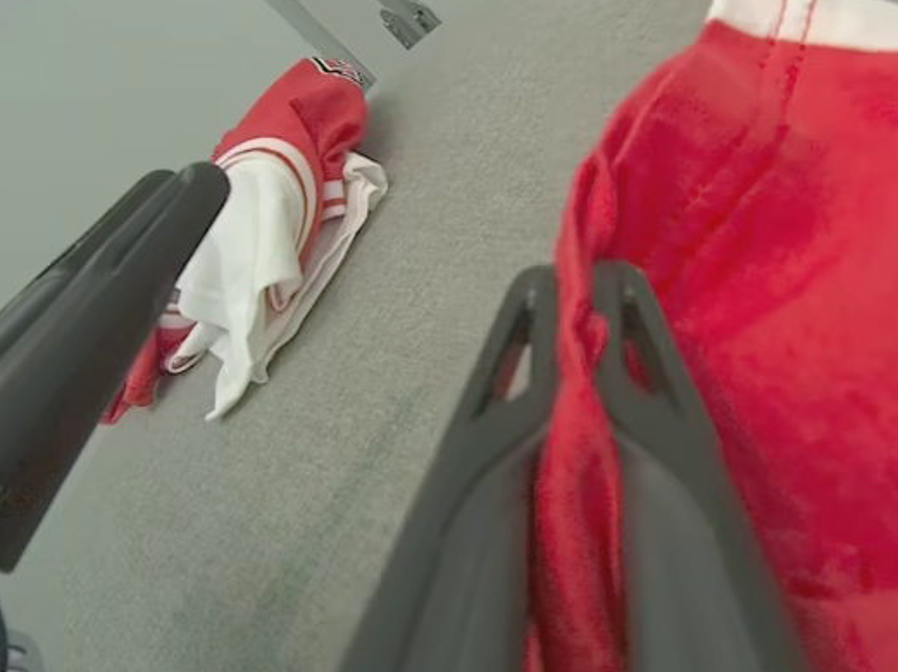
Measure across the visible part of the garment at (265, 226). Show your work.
Actual span ≈ 17.9 cm
Endpoints: (177, 371), (359, 73)
Span in pixels = √((359 - 177)² + (371 - 73)²) = 349 px
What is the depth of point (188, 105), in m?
0.95
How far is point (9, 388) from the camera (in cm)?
16.7
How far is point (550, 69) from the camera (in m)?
0.38
